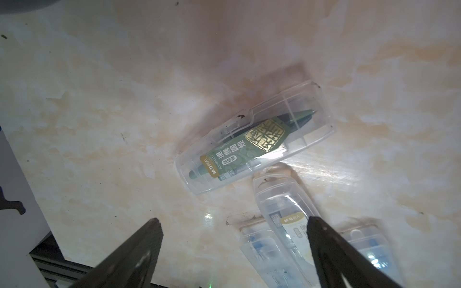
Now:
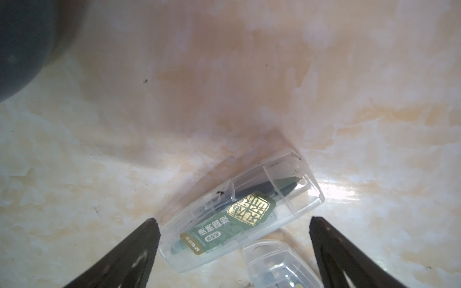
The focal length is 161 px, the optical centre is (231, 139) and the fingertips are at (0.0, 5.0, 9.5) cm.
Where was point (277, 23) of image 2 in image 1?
out of view
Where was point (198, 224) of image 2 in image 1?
[217, 147]
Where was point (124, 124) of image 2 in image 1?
[153, 50]
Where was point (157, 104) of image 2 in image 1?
[186, 31]
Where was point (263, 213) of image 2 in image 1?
[277, 139]
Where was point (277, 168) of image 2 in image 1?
[295, 99]
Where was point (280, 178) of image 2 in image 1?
[297, 111]
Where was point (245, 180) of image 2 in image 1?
[265, 107]
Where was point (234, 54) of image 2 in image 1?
out of view
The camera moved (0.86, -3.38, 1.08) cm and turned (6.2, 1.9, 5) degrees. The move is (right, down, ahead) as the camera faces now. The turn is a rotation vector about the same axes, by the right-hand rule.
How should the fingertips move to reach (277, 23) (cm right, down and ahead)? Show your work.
Match in image 1: out of view, so can't triangulate
Depth ≈ 8.8 cm
Right of the camera ≈ 2.5 cm
Down from the camera ≈ -5.9 cm
From the fingertips = (right, down, depth) - fingertips = (2.5, -5.9, 8.8) - (0.0, 5.0, 9.5) = (2.5, -10.9, -0.7) cm
Between the fingers? no
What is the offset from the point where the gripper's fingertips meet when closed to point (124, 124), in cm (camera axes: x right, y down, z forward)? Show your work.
Match in image 1: (153, 50)
Lens distortion: small, but non-square pixels can throw off triangulation
Depth ≈ 11.3 cm
Right of the camera ≈ -7.5 cm
Down from the camera ≈ -0.9 cm
From the fingertips = (right, down, depth) - fingertips = (-7.5, -0.9, 11.3) - (0.0, 5.0, 9.5) = (-7.5, -5.9, 1.8) cm
Between the fingers? no
